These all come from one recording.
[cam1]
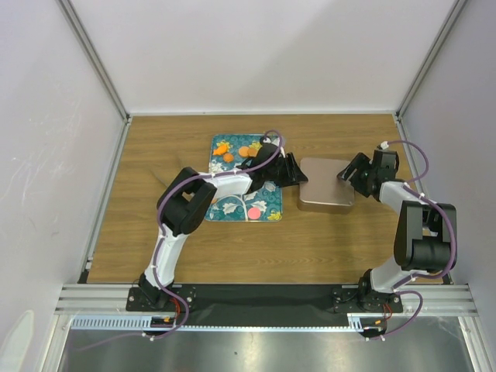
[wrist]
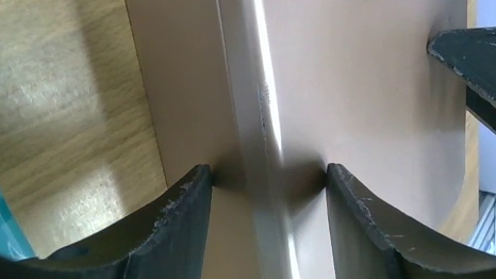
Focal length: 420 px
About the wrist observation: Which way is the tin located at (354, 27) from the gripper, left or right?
right
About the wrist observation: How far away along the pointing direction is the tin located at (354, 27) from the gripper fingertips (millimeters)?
47 millimeters
